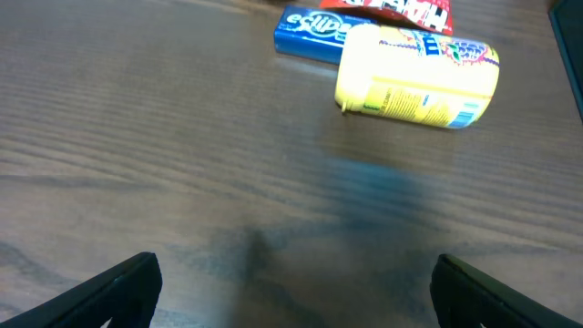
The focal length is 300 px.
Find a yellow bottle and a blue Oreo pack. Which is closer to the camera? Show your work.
Yellow bottle: pixel (417, 76), depth ≈ 17.4 cm
Blue Oreo pack: pixel (312, 28), depth ≈ 23.1 cm
Depths: 17.4 < 23.1
Closer: yellow bottle
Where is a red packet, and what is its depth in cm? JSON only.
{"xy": [428, 13], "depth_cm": 24.6}
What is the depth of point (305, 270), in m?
0.170
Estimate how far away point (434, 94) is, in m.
0.178
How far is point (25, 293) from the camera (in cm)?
16.3
